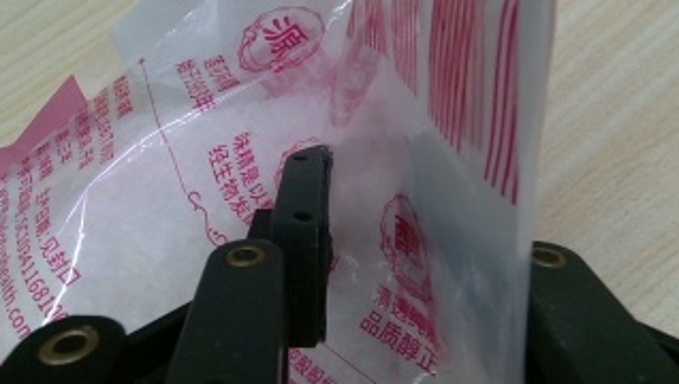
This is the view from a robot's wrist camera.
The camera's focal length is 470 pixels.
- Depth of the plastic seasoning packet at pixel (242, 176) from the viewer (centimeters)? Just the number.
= 12.1
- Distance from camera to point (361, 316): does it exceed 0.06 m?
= yep
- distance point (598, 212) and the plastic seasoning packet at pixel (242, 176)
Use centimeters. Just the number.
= 8.9
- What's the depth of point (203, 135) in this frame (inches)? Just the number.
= 5.1
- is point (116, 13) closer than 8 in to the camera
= yep
